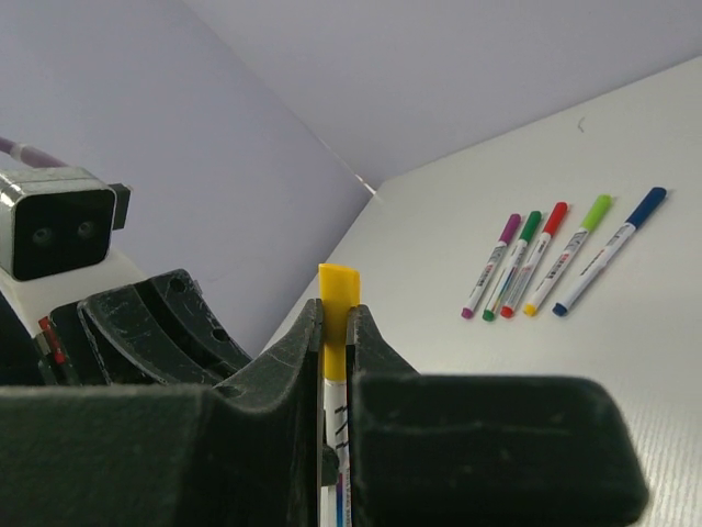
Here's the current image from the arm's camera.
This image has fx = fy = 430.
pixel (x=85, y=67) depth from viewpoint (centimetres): 72.0
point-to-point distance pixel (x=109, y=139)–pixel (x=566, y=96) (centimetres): 72.8
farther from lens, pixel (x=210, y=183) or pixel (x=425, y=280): pixel (x=210, y=183)
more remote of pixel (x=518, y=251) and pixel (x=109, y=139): pixel (x=109, y=139)
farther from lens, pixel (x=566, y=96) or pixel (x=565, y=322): pixel (x=566, y=96)
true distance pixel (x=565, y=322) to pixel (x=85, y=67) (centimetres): 82.2
